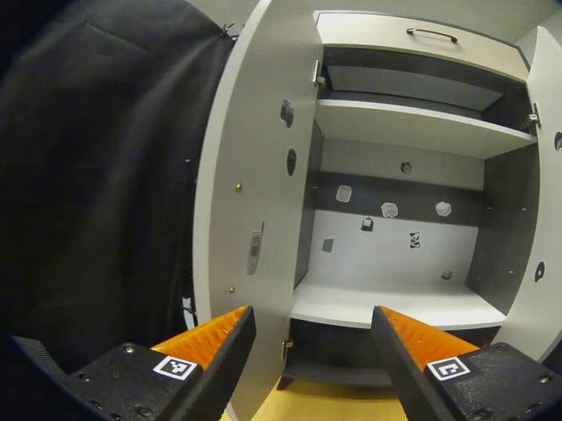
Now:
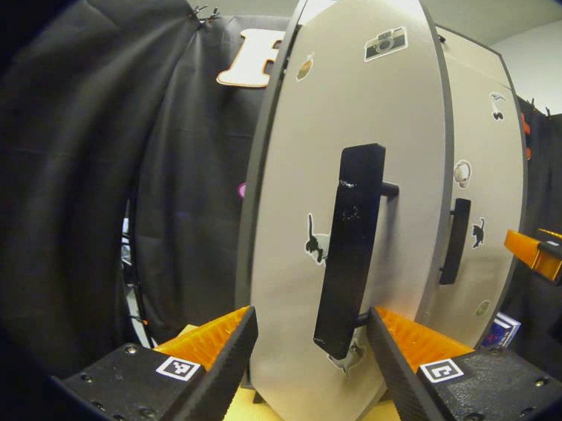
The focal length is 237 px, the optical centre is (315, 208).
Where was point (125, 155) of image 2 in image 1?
[180, 167]
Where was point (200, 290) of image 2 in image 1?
hidden
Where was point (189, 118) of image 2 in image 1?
hidden
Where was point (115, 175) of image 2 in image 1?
[171, 184]
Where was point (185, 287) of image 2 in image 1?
hidden
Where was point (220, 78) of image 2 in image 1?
hidden
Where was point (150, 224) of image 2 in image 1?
hidden
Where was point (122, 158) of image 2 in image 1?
[177, 170]
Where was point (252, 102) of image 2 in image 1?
hidden
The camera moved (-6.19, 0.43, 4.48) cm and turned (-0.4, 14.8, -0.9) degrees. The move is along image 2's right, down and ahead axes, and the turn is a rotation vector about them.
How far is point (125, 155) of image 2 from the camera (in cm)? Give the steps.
Same point in image 1: (180, 167)
Lens distortion: too large to triangulate
Estimated depth ≈ 46.8 cm
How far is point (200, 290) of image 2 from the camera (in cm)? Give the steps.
Same point in image 1: hidden, so can't triangulate
Estimated depth ≈ 67.5 cm
